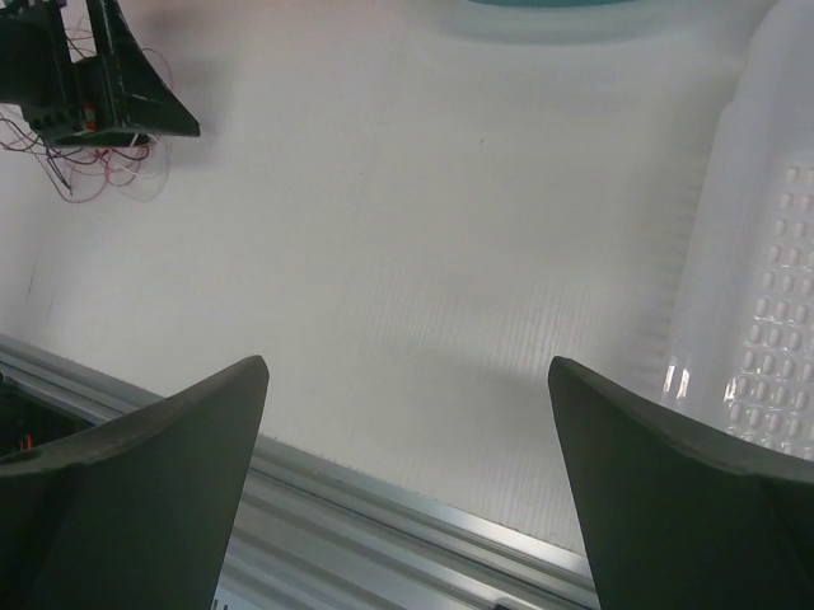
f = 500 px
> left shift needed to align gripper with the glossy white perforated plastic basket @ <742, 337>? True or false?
false
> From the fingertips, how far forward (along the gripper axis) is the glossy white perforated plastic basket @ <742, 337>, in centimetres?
9.3 centimetres
